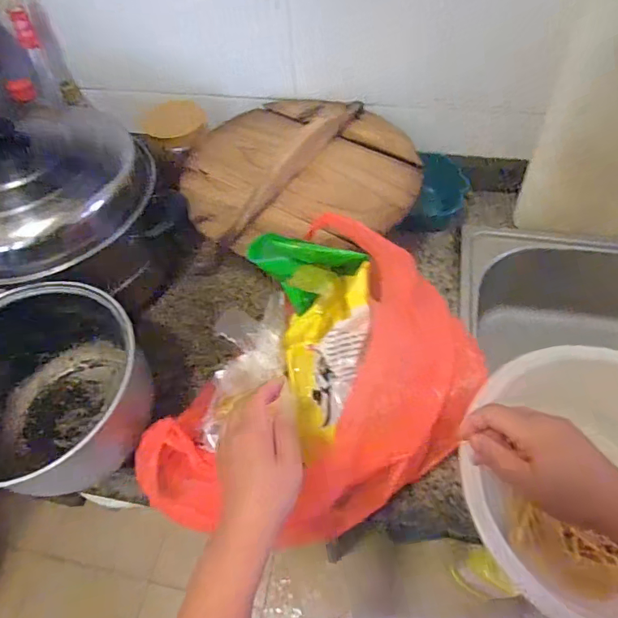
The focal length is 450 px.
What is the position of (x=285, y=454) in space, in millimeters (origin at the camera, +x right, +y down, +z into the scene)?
(-18, 111, 349)

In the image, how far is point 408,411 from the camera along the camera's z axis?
0.446 metres

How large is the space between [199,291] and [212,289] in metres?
0.021

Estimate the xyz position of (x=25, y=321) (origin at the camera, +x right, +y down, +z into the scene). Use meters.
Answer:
(-0.378, 0.017, 0.603)

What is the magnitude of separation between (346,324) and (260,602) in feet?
3.126

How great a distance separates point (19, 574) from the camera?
1.200 meters

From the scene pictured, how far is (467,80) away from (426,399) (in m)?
0.602

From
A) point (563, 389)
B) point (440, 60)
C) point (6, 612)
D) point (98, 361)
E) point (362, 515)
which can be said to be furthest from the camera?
point (6, 612)

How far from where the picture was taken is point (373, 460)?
446 millimetres

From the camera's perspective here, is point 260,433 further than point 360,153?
No

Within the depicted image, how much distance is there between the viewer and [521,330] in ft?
3.237

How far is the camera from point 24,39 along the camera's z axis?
72.1cm

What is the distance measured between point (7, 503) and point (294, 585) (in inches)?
31.76

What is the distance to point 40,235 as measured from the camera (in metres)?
0.583

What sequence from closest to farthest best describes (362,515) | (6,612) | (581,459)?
(581,459), (362,515), (6,612)

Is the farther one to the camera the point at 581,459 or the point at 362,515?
the point at 362,515

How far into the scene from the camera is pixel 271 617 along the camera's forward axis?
1.093 metres

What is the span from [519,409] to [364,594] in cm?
98.7

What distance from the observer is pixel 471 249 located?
0.731m

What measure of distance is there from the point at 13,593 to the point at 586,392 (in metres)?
1.415

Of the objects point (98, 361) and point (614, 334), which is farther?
point (614, 334)

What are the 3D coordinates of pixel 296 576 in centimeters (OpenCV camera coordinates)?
(-3.3, 66.8, 114.4)

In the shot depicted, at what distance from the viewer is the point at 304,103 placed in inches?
28.83
